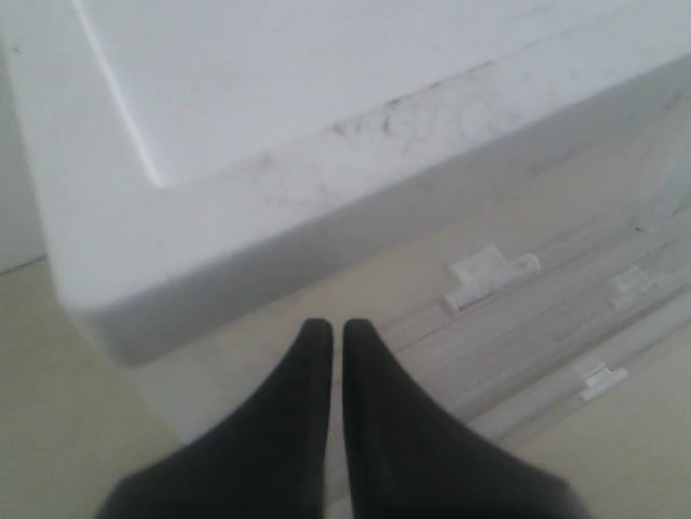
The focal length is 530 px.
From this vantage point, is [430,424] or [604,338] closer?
[430,424]

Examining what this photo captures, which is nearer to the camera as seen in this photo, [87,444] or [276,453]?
[276,453]

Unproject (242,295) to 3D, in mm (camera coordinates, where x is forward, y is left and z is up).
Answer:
(97, 18, -11)

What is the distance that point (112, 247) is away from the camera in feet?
0.29

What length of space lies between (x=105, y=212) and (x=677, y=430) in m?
0.31

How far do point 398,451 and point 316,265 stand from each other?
0.05m

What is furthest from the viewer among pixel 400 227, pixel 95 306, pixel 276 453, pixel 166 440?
pixel 166 440

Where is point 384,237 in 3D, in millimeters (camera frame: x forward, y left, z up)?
(107, -8, 0)

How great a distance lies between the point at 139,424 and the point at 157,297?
265mm

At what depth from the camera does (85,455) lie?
306 mm

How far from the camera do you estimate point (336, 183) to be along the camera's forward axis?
0.10 m

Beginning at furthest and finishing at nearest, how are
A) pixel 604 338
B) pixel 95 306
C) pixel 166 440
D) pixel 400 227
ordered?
1. pixel 166 440
2. pixel 604 338
3. pixel 400 227
4. pixel 95 306

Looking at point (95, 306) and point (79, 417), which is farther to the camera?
point (79, 417)

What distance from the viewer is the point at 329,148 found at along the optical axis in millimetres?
103

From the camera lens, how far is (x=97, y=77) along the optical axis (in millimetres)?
123

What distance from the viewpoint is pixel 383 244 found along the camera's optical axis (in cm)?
10.8

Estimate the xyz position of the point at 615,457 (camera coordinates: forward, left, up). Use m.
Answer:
(0.282, -0.143, -0.116)

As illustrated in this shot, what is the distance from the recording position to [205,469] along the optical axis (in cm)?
5.9

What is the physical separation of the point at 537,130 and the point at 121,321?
3.37 inches

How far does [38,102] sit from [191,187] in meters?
0.05

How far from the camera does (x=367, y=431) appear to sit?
0.07 meters

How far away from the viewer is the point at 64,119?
4.43 inches

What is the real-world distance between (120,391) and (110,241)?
275mm
